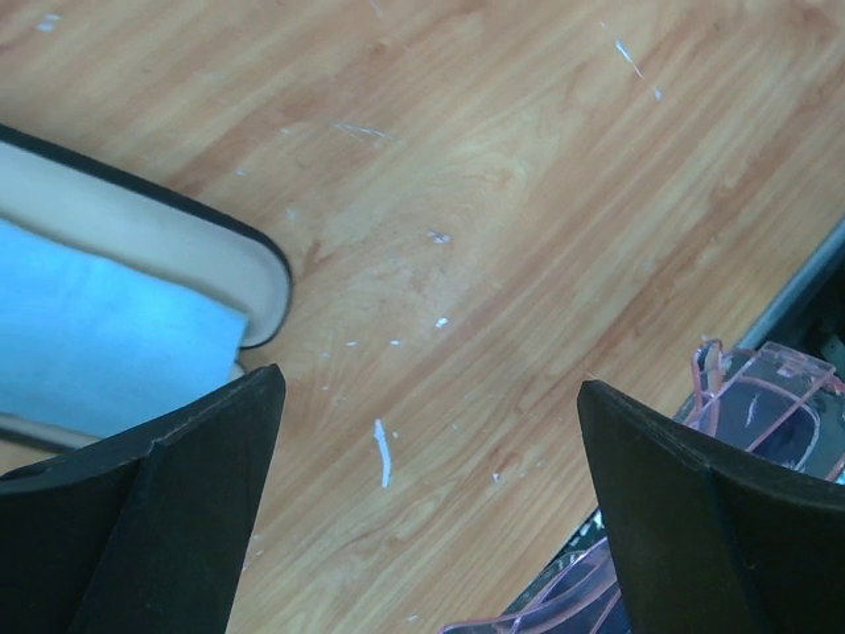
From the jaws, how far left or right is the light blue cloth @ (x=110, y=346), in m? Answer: left by 0.133
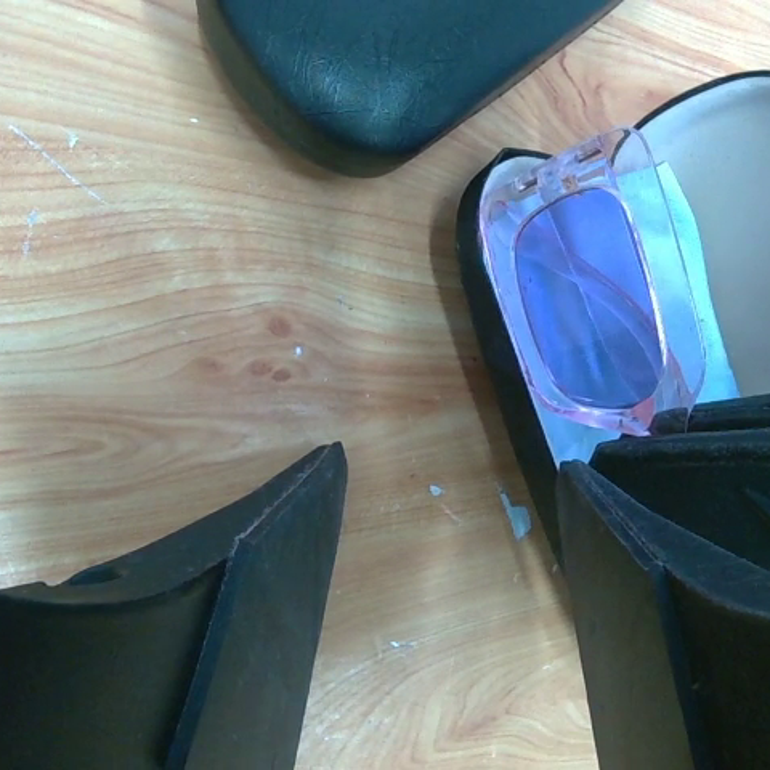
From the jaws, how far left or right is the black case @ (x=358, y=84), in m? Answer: left by 0.019
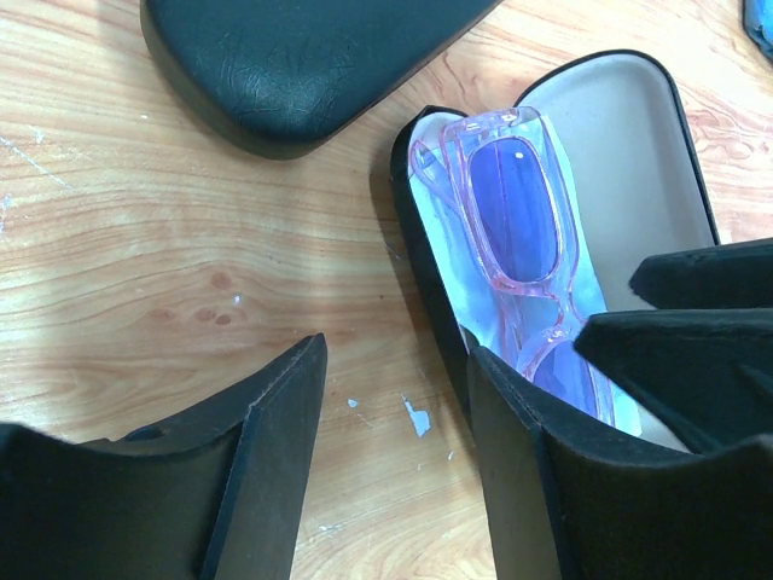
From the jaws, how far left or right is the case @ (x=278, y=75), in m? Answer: left by 0.030
